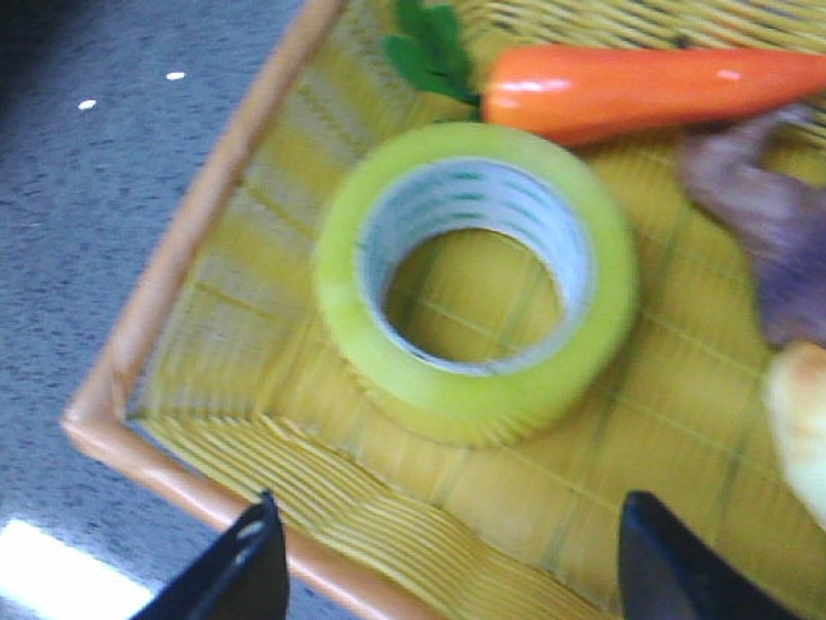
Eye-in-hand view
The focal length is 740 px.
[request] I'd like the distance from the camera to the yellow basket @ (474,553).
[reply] 0.257 meters
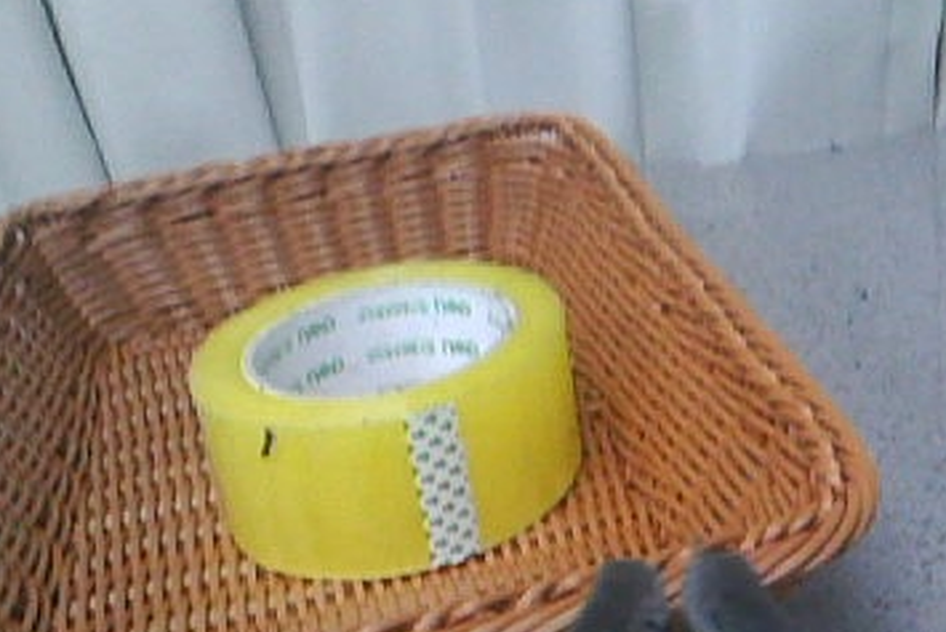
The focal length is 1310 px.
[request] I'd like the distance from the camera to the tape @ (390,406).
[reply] 0.350 meters
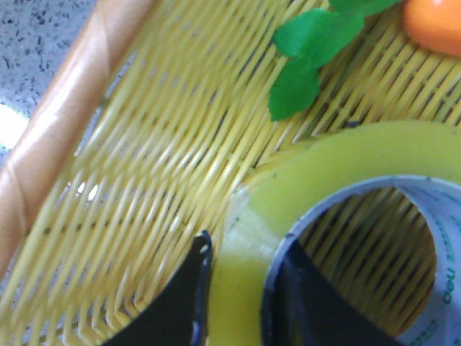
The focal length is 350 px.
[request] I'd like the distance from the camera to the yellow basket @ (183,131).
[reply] 0.126 meters
